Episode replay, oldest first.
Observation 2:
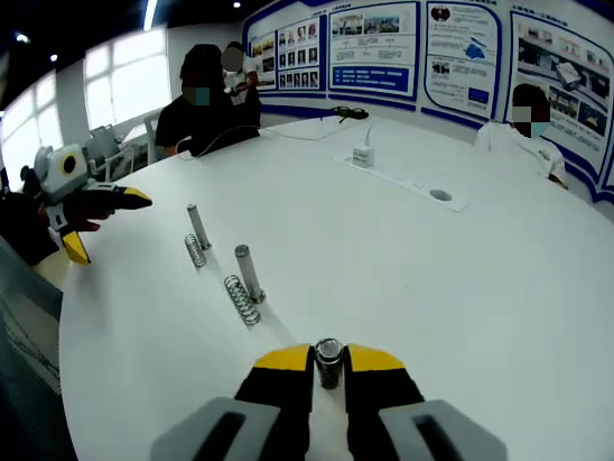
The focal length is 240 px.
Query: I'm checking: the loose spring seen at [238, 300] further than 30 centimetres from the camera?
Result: No
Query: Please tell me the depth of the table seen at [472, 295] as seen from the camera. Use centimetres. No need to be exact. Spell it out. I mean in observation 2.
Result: Eighteen centimetres
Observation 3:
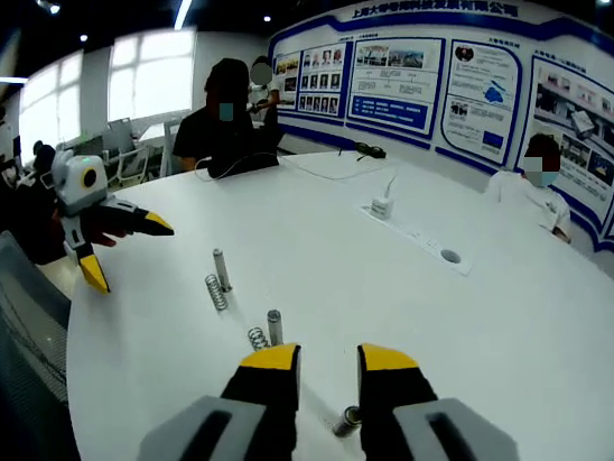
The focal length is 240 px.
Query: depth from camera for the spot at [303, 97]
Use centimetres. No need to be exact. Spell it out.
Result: Three hundred thirty-one centimetres
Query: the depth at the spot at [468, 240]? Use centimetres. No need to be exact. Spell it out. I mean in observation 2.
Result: Twenty-five centimetres
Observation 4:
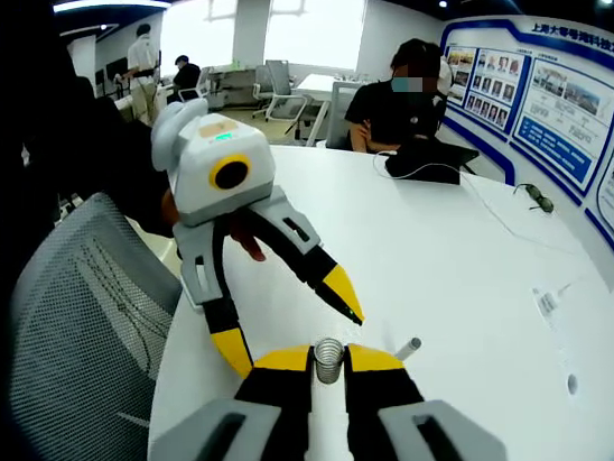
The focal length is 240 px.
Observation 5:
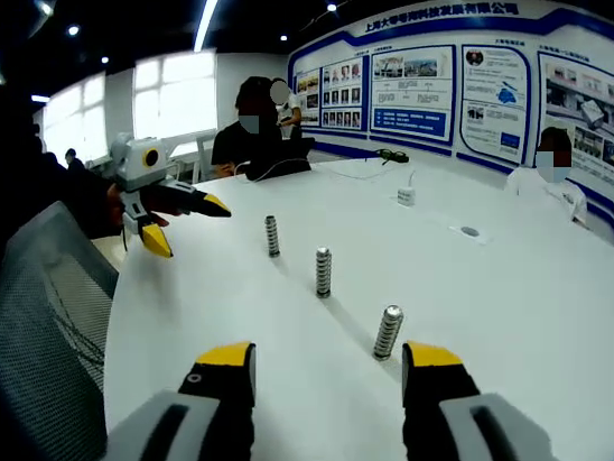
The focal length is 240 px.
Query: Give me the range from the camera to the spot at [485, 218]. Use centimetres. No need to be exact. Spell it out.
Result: Forty-four centimetres
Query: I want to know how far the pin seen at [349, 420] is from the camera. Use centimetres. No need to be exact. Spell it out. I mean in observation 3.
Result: Eleven centimetres
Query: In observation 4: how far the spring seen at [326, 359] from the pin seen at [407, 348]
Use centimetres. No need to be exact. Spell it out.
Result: Eleven centimetres
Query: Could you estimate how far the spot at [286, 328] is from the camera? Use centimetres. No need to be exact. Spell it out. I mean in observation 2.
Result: Eighteen centimetres
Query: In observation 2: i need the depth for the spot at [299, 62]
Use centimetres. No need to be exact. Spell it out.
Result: Two hundred sixty-eight centimetres
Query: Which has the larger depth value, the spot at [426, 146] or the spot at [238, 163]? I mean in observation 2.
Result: The spot at [426, 146]
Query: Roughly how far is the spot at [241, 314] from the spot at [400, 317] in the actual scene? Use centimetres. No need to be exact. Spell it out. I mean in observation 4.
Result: Nineteen centimetres
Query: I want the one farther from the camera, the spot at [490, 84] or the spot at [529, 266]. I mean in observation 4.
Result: The spot at [490, 84]
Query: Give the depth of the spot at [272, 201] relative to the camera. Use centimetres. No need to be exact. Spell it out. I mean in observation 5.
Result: Fifty-four centimetres
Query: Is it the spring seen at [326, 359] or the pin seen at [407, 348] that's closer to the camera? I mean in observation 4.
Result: The spring
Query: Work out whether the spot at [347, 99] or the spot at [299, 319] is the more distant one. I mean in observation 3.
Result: The spot at [347, 99]
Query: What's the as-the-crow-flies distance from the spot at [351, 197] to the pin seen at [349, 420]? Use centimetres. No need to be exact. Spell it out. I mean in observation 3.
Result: Forty-nine centimetres
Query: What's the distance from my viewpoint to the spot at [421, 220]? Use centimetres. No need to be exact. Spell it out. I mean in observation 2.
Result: Twenty-nine centimetres
